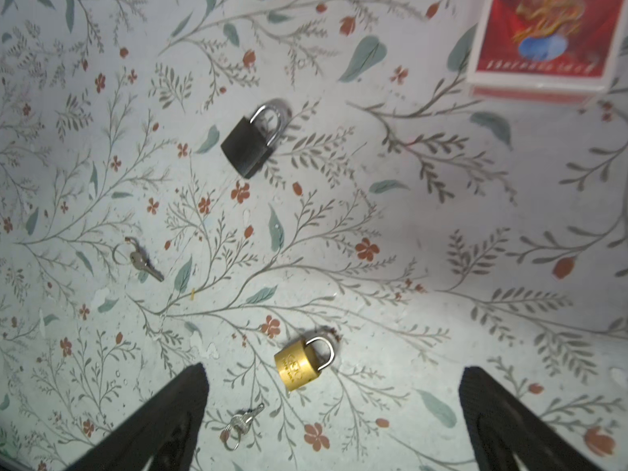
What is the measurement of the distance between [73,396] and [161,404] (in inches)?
12.23

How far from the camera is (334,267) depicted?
7.03 inches

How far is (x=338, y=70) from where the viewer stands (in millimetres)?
176

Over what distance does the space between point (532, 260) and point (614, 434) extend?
0.084 m

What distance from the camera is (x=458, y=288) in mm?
148

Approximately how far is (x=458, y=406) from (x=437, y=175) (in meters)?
0.124

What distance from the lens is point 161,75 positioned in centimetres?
24.3

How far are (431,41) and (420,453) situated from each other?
22.9cm

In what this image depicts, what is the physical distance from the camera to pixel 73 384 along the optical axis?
29.5 centimetres

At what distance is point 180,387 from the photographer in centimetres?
8.5

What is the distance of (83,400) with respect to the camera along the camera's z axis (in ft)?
0.945

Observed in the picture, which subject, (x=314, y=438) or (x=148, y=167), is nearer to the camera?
(x=314, y=438)

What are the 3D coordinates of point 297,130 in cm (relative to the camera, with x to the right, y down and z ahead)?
(-1.0, -6.9, 18.9)

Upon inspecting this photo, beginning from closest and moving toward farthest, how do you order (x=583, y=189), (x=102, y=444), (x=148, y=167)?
(x=102, y=444), (x=583, y=189), (x=148, y=167)

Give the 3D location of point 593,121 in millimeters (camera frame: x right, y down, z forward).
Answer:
(139, -53, 121)

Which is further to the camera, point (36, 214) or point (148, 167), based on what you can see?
point (36, 214)

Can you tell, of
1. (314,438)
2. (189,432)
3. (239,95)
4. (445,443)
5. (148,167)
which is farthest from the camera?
(148,167)

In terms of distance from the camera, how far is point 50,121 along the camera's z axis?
31.1cm

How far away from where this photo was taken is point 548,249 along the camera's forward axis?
130mm

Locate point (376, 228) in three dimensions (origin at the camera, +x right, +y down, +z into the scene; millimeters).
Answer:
(40, -4, 167)

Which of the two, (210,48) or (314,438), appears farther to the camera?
(210,48)

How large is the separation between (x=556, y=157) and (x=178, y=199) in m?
0.260

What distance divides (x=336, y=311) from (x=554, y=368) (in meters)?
0.119
